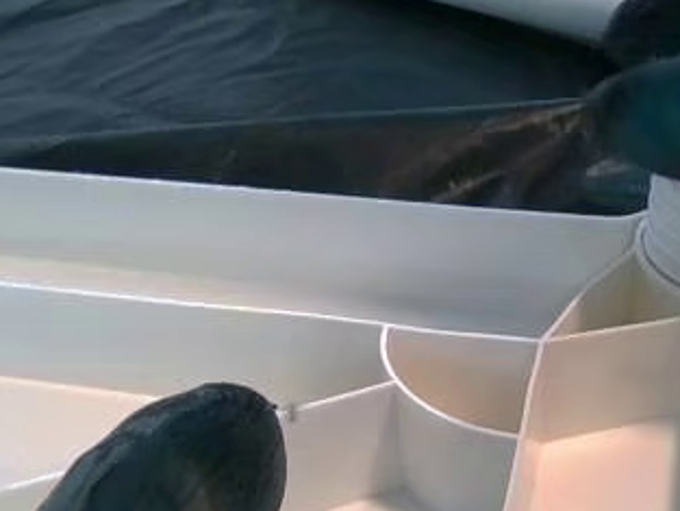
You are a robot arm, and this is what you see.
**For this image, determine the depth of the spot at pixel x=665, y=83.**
approx. 0.178 m

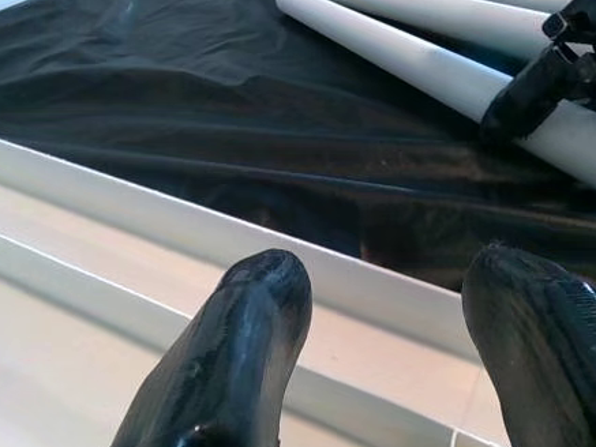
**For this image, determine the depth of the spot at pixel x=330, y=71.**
approx. 0.449 m

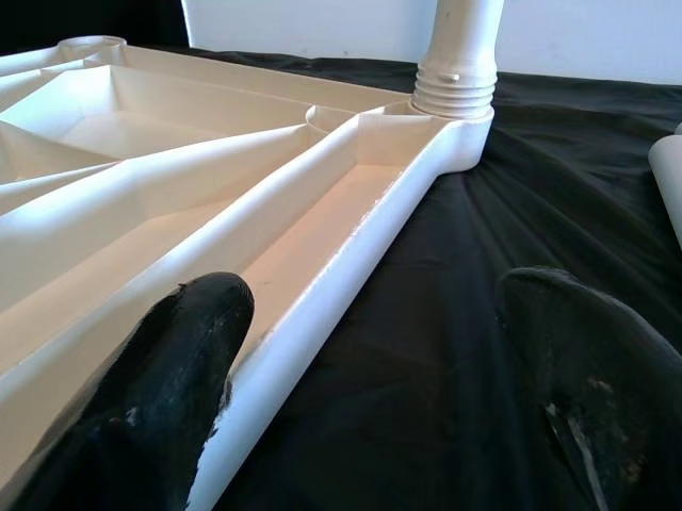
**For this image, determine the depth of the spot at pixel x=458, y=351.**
approx. 0.162 m

